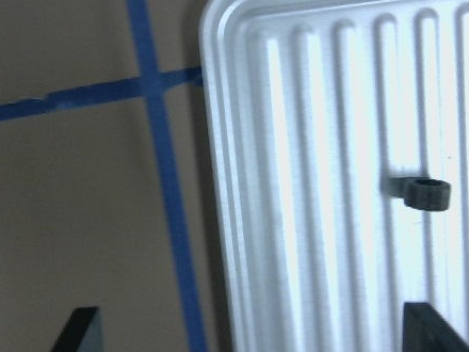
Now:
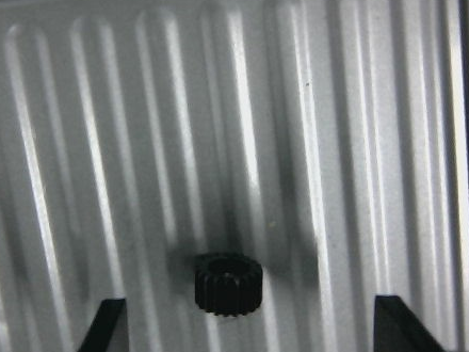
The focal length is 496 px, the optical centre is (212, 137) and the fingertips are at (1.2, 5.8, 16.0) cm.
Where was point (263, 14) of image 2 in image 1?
[455, 18]
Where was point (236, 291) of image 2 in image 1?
[440, 196]
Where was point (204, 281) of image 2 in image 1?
[416, 189]
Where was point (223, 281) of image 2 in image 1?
[431, 189]
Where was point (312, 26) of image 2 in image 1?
out of view
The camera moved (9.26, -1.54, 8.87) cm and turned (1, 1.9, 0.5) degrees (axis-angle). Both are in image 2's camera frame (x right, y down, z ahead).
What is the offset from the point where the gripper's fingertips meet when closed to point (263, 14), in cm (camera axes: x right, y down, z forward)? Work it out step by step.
In image 1: (455, 18)
Lens distortion: small
Corrected for the turn = (455, 18) rotated by (-1, -1.9, -0.5) degrees = (433, 27)
Disparity in x = 433 - 263 = 170 px
Pixels from centre = 433 - 212 = 221 px
Depth = (focal length * move right - pixels from centre * move ahead) / disparity = (496 * 9.26 - 221 * 8.87) / 170 = (4592.96 - 1960.27) / 170 = 2632.69 / 170 = 15.5 cm
Right of the camera = (x - centre x) * depth / focal length = (263 - 212) * 15.5 / 496 = 1.6 cm
Down from the camera = (y - centre y) * depth / focal length = (14 - 137) * 15.5 / 496 = -3.8 cm
Offset = (right, down, depth) - fingertips = (1.6, -3.8, 15.5) - (1.2, 5.8, 16.0) = (0.4, -9.6, -0.5) cm
Between the fingers? no
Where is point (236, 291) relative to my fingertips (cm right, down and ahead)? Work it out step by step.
In image 1: (440, 196)
Lens distortion: small
Corrected for the turn = (440, 196) rotated by (-1, -1.9, -0.5) degrees = (421, 202)
Disparity in x = 421 - 236 = 185 px
Pixels from centre = 421 - 212 = 209 px
Depth = (focal length * move right - pixels from centre * move ahead) / disparity = (496 * 9.26 - 209 * 8.87) / 185 = (4592.96 - 1853.83) / 185 = 2739.13 / 185 = 14.8 cm
Right of the camera = (x - centre x) * depth / focal length = (236 - 212) * 14.8 / 496 = 0.7 cm
Down from the camera = (y - centre y) * depth / focal length = (291 - 137) * 14.8 / 496 = 4.6 cm
Offset = (right, down, depth) - fingertips = (0.7, 4.6, 14.8) - (1.2, 5.8, 16.0) = (-0.5, -1.2, -1.2) cm
Between the fingers? maybe
